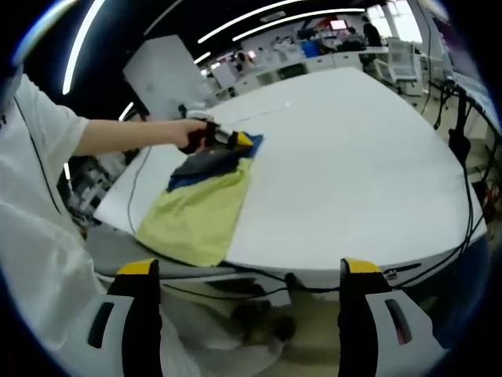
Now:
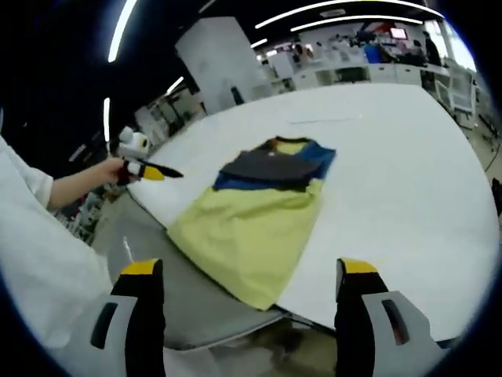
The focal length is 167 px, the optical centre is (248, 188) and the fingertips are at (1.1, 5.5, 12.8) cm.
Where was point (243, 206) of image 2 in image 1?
[190, 195]
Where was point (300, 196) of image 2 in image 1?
[232, 176]
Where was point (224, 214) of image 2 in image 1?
[177, 206]
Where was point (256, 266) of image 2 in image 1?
[204, 235]
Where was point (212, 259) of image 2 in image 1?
[171, 243]
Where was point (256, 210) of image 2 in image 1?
[201, 195]
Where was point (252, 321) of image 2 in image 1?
[205, 273]
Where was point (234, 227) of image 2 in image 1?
[185, 213]
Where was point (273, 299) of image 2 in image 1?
[221, 256]
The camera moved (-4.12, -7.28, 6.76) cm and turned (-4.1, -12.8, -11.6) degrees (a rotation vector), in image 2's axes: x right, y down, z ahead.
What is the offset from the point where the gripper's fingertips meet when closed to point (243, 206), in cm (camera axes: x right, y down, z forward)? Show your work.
Match in image 1: (190, 195)
Lens distortion: small
With the camera's turn undone = (190, 195) rotated by (4.1, 12.8, 11.6) degrees = (230, 175)
Parallax in y = 175 - 206 = -31 px
Pixels from centre = 175 - 188 = -13 px
Depth = (focal length * move down - pixels from centre * move ahead) / parallax = (167 * (-7.28) - (-13) * 6.76) / (-31) = (-1215.76 - (-87.88)) / (-31) = -1127.88 / (-31) = 36.4 cm
Right of the camera ≈ -1.2 cm
Down from the camera ≈ 3.8 cm
Offset = (right, down, depth) - fingertips = (-1.2, 3.8, 36.4) - (1.1, 5.5, 12.8) = (-2.3, -1.7, 23.6) cm
Between the fingers? no
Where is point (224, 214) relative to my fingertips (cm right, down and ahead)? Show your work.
Match in image 1: (177, 206)
Lens distortion: small
With the camera's turn undone = (177, 206) rotated by (4.1, 12.8, 11.6) degrees = (217, 183)
Parallax in y = 183 - 214 = -31 px
Pixels from centre = 183 - 188 = -5 px
Depth = (focal length * move down - pixels from centre * move ahead) / parallax = (167 * (-7.28) - (-5) * 6.76) / (-31) = (-1215.76 - (-33.8)) / (-31) = -1181.96 / (-31) = 38.1 cm
Right of the camera = (x - centre x) * depth / focal length = (224 - 248) * 38.1 / 167 = -5.5 cm
Down from the camera = (y - centre y) * depth / focal length = (214 - 188) * 38.1 / 167 = 5.9 cm
Offset = (right, down, depth) - fingertips = (-5.5, 5.9, 38.1) - (1.1, 5.5, 12.8) = (-6.6, 0.4, 25.3) cm
Between the fingers? no
